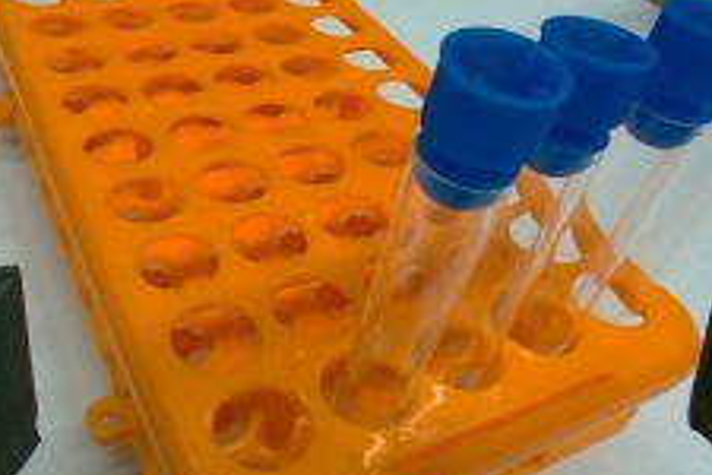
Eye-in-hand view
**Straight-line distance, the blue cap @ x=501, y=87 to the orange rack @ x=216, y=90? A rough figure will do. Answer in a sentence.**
The segment joining the blue cap @ x=501, y=87 and the orange rack @ x=216, y=90 has a length of 5 inches.

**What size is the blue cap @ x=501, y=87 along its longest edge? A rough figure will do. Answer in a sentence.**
Along its longest axis, the blue cap @ x=501, y=87 measures 1 inch.

